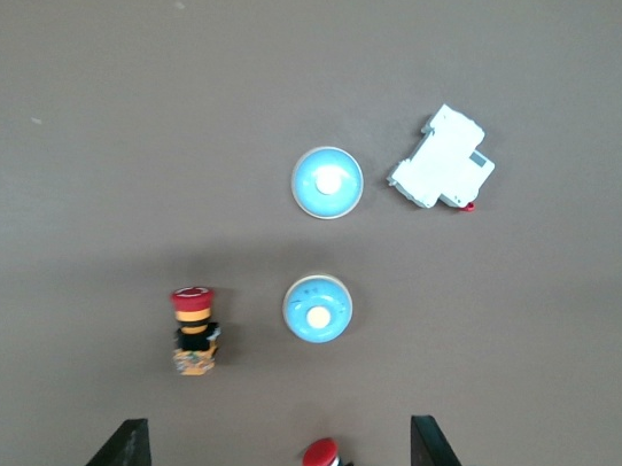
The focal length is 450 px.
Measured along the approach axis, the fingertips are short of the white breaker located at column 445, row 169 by 22 centimetres.
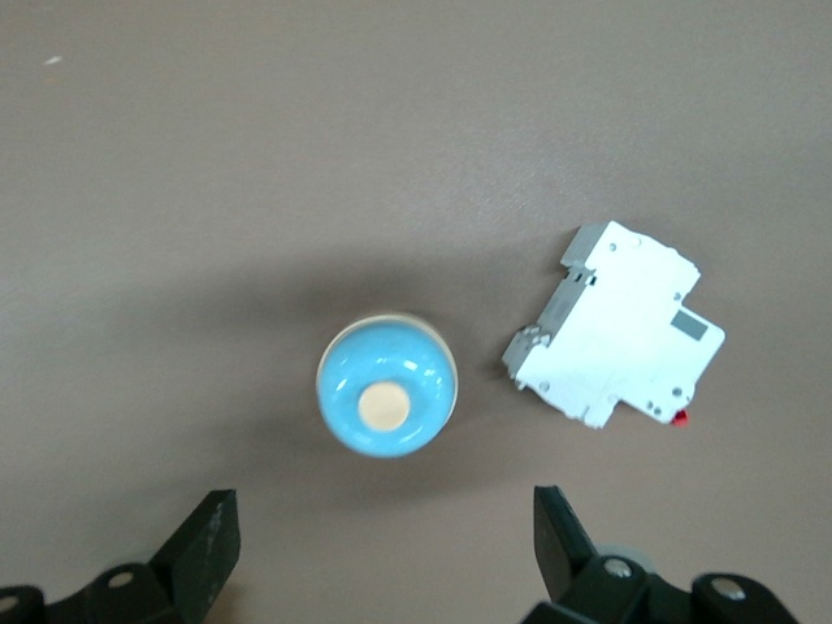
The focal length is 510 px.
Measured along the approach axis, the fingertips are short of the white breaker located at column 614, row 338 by 4 centimetres.
